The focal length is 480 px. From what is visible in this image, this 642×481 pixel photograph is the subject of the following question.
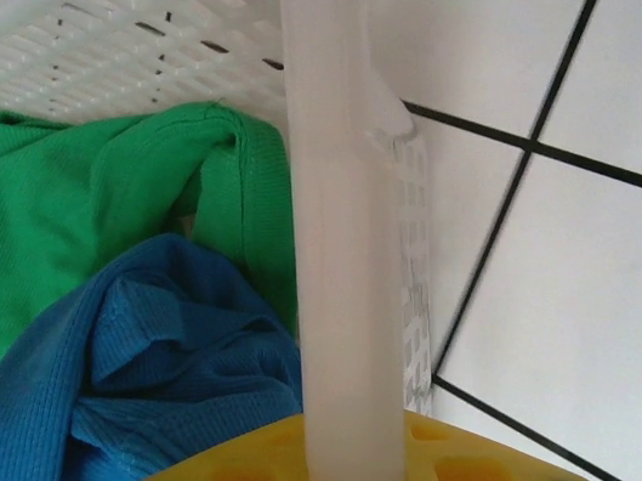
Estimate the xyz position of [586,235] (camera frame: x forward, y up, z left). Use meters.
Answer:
(0.161, 0.002, -0.092)

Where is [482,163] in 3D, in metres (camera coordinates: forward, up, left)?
(0.179, 0.029, -0.061)

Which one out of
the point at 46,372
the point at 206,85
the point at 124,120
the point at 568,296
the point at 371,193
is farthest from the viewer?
the point at 124,120

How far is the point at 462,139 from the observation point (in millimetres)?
182

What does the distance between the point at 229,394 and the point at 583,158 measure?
141 mm

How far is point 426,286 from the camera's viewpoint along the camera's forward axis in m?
0.191

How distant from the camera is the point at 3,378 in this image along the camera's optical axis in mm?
146

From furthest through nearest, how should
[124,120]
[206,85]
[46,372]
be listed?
[124,120] → [206,85] → [46,372]

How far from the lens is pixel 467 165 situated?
182 mm

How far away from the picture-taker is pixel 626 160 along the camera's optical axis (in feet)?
0.501

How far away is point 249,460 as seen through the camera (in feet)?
0.233

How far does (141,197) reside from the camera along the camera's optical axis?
0.214m

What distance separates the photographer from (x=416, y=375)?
0.183 metres

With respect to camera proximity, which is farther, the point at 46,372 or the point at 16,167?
the point at 16,167

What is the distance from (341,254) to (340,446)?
25 mm

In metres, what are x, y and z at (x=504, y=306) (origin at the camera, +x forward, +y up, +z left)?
(0.178, -0.025, -0.070)

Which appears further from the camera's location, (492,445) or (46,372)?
(46,372)

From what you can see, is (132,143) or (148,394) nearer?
(148,394)

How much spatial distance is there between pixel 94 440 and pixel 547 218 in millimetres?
159

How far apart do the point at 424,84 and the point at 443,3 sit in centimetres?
3.0

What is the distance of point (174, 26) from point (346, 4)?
0.352 feet

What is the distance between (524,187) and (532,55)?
4.6 cm

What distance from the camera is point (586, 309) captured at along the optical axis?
0.162 meters
